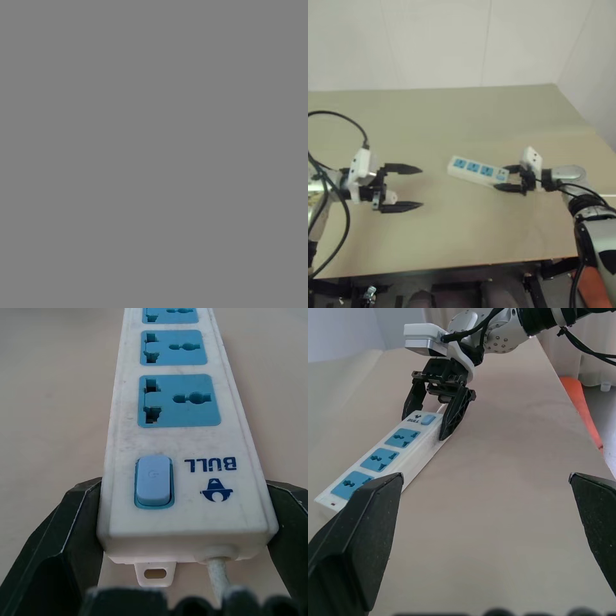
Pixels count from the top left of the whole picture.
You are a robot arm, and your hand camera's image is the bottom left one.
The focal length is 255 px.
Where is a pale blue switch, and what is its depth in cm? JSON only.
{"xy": [153, 480], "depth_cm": 8.0}
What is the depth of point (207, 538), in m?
0.074
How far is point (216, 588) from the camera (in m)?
0.076
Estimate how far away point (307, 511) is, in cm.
6.6
